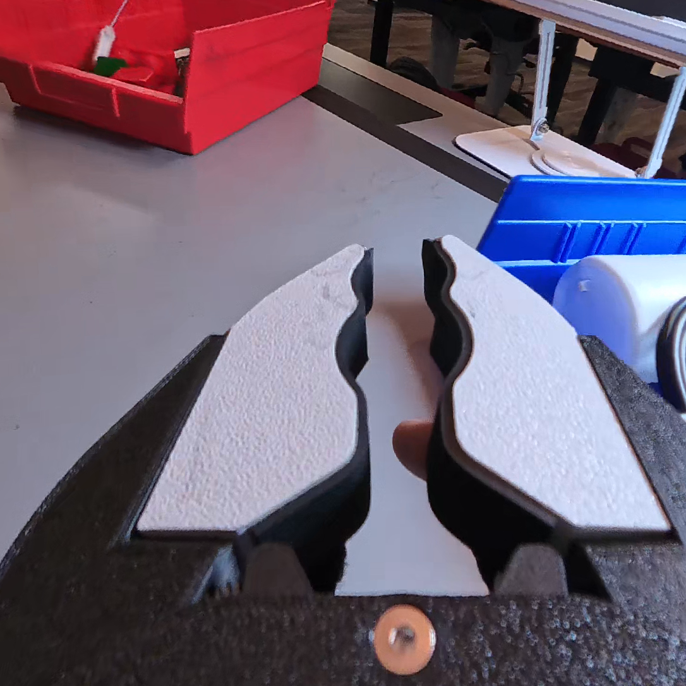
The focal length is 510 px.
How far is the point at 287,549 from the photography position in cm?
6.5

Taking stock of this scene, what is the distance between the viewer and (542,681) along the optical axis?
0.049 m

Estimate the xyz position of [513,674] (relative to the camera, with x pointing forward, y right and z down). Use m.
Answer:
(0.050, 0.016, 0.030)

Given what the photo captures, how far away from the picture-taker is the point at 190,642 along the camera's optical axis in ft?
0.182

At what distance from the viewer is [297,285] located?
11.0cm

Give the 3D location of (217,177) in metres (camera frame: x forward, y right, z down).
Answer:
(0.423, -0.100, -0.140)

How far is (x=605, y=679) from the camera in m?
0.048

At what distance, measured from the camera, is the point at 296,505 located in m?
0.070

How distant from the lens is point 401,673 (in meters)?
0.052

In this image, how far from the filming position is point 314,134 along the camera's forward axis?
51.2 centimetres

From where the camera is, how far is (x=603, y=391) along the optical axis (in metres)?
0.079

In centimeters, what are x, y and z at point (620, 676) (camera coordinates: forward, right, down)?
(4.8, 2.6, 3.0)
